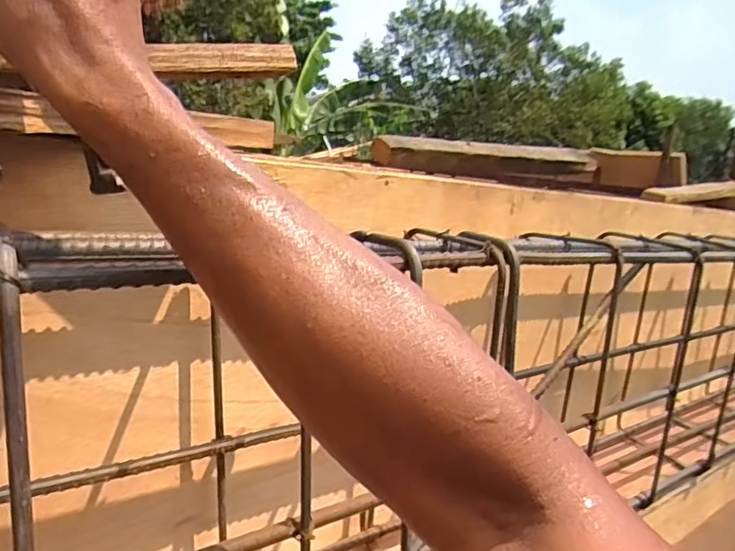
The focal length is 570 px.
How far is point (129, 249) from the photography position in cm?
33.8

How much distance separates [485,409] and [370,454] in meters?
0.06

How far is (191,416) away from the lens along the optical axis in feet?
1.58

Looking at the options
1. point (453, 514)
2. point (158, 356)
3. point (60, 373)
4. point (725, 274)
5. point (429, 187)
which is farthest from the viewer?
point (725, 274)

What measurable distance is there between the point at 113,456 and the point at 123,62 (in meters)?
0.32

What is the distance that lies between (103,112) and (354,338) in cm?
14.0

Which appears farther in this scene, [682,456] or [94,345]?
[682,456]

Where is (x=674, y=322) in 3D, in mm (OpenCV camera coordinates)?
(552, 85, 1027)

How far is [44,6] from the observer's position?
0.780 feet

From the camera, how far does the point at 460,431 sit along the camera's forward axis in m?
0.22

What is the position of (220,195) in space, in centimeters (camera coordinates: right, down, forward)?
(-6.2, -3.4, 24.0)

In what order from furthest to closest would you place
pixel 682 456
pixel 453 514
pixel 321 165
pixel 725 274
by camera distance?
1. pixel 725 274
2. pixel 682 456
3. pixel 321 165
4. pixel 453 514

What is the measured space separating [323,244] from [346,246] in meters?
0.01

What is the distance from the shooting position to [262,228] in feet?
0.79

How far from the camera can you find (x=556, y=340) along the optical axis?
0.82 meters

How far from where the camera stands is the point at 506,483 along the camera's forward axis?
0.22 m

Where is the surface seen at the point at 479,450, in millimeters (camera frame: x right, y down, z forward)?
(43, 67, 220)

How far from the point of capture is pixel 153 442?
464 millimetres

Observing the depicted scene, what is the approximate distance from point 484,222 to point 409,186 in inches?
4.73

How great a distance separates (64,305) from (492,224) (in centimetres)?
45.5

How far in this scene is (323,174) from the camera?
51.0cm

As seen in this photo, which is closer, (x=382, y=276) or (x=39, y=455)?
(x=382, y=276)

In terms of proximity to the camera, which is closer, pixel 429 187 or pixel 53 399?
pixel 53 399
